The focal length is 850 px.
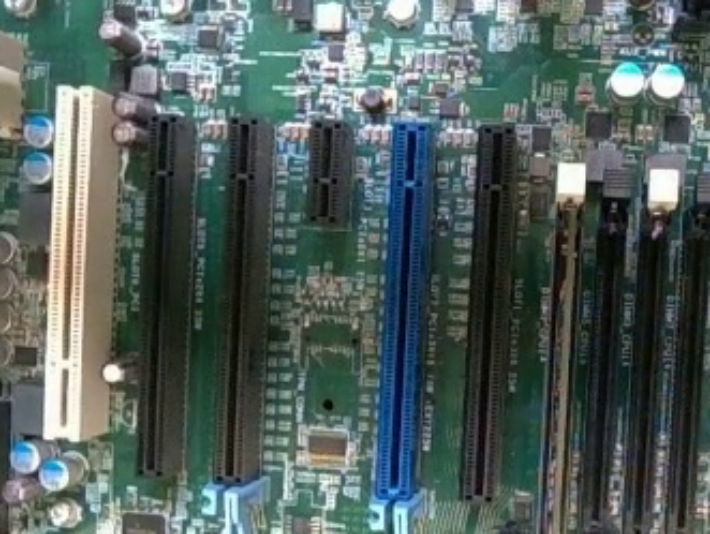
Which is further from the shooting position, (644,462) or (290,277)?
(290,277)

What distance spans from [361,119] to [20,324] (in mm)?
103

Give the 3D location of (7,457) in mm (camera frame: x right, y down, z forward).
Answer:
(-89, 50, 230)

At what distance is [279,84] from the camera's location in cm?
22.1

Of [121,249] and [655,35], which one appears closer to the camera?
[655,35]

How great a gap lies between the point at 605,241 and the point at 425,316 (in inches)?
1.87

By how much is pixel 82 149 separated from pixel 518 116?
0.344 ft

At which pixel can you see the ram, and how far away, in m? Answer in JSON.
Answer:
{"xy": [556, 423], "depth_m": 0.187}

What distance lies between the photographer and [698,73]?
0.646ft

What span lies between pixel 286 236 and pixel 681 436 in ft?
0.358

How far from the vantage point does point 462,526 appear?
8.07 inches

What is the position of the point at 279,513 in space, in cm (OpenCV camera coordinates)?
(-1.9, 6.3, 21.6)

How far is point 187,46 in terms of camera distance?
0.743 feet

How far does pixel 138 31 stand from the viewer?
0.229 metres

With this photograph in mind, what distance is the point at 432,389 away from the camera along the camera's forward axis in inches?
8.20

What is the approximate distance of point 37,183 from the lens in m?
0.225

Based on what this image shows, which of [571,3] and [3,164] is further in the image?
[3,164]

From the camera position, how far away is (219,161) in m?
0.223
